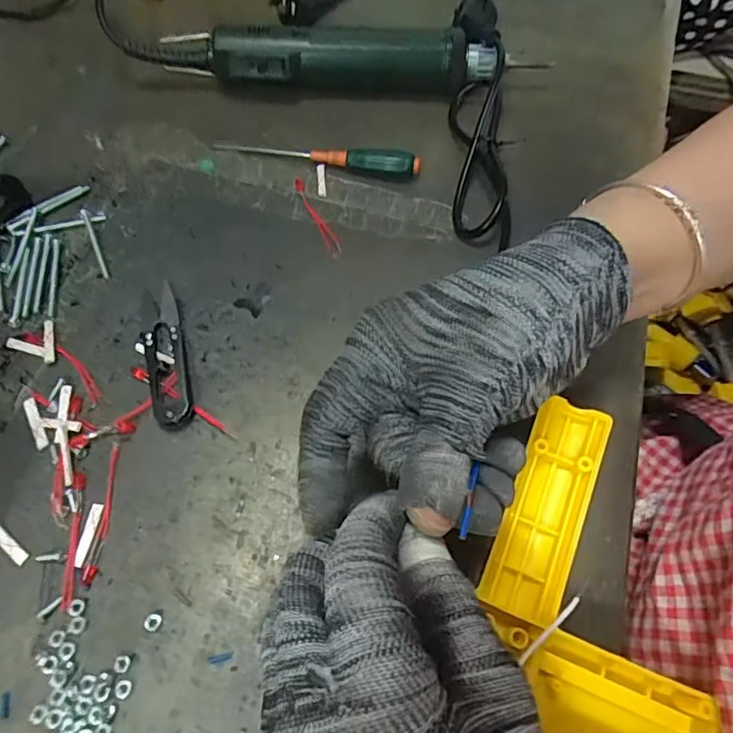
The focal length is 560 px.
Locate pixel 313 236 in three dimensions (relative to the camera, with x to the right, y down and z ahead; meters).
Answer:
(-0.034, -0.085, 0.365)

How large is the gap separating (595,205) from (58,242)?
0.315m

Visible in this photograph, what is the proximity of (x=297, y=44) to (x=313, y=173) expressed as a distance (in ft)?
0.326

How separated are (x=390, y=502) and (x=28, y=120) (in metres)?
0.406

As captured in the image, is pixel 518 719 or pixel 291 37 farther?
pixel 291 37

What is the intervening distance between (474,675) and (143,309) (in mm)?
265

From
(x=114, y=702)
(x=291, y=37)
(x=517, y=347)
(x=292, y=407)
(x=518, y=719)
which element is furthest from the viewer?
(x=291, y=37)

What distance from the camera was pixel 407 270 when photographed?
356 mm

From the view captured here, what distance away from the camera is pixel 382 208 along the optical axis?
1.238 ft

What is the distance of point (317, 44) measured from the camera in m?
0.409

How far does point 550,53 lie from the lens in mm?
478

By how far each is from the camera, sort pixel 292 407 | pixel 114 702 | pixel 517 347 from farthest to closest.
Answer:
pixel 292 407 → pixel 114 702 → pixel 517 347

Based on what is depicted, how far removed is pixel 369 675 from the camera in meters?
0.141

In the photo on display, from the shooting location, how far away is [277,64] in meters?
0.399

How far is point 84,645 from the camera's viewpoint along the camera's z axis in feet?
0.815

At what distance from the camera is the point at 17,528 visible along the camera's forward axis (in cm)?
26.9

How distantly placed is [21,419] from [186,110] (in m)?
0.259

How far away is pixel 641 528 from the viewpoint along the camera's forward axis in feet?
1.096

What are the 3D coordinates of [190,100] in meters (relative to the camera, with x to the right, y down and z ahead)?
(-0.133, -0.202, 0.423)

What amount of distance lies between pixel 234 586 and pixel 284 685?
116 millimetres

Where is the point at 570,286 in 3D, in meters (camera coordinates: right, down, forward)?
(0.077, -0.030, 0.210)

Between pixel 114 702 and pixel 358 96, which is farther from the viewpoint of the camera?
pixel 358 96
